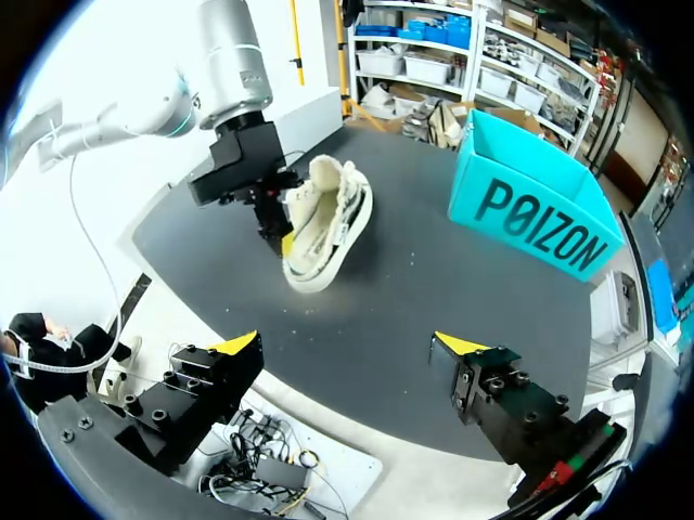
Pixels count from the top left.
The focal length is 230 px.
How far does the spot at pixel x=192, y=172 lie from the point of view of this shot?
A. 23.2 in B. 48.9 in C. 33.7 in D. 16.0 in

A

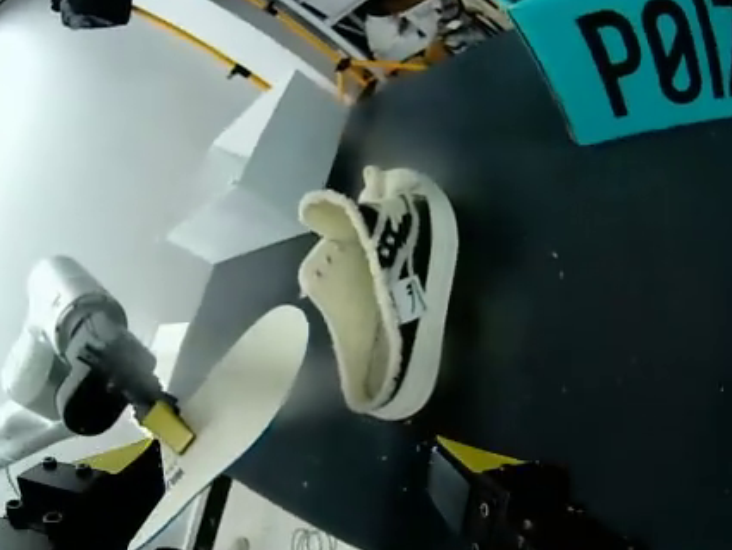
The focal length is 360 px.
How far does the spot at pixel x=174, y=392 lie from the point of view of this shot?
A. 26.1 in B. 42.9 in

A

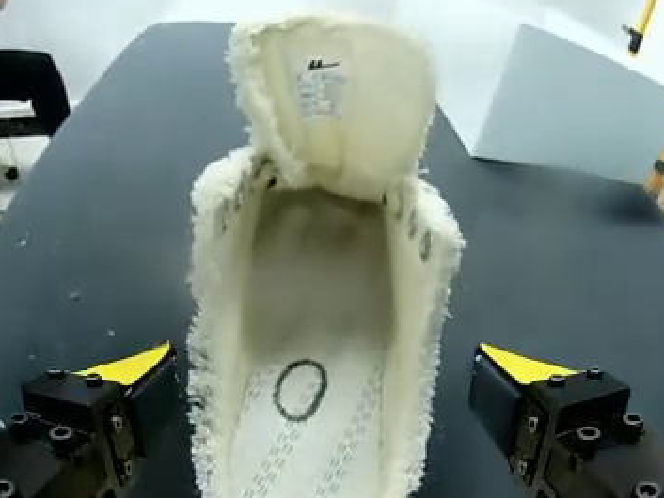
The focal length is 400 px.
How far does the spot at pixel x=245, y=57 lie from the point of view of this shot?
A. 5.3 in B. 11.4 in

A

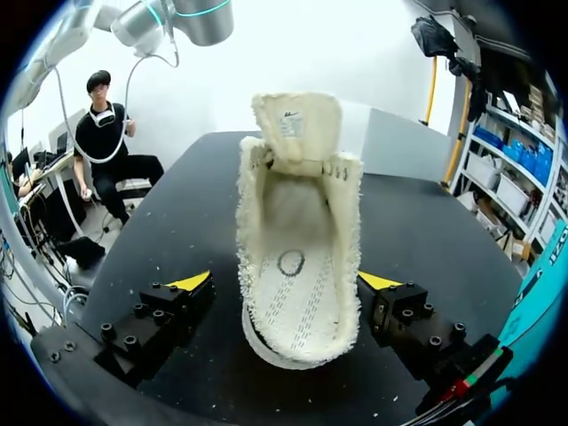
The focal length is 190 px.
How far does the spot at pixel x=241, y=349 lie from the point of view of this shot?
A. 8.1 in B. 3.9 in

B

